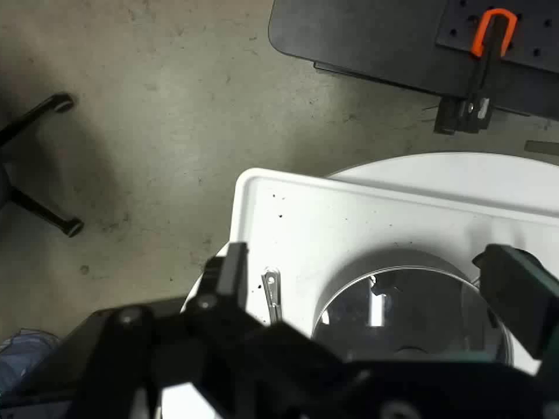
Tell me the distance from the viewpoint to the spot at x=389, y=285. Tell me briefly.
Looks like 0.607 m.
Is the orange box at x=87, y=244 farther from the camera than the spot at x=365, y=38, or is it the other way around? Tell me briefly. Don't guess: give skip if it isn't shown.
skip
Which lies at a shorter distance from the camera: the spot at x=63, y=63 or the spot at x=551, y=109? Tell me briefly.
The spot at x=551, y=109 is closer.
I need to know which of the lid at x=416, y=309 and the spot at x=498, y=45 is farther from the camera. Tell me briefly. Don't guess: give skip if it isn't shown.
The farther one is the lid at x=416, y=309.
